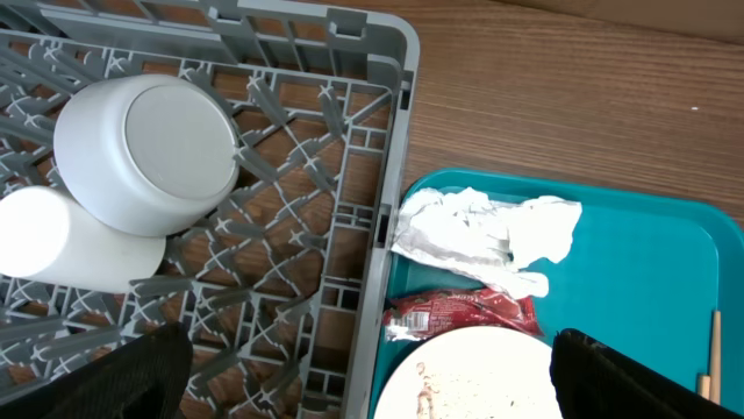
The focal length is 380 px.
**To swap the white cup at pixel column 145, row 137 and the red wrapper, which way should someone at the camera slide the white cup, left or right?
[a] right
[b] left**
[a] right

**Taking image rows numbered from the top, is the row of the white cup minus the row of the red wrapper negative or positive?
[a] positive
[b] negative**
[b] negative

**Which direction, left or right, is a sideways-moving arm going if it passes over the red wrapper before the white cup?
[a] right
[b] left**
[b] left

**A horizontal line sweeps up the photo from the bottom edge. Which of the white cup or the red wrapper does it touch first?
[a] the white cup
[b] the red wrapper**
[b] the red wrapper

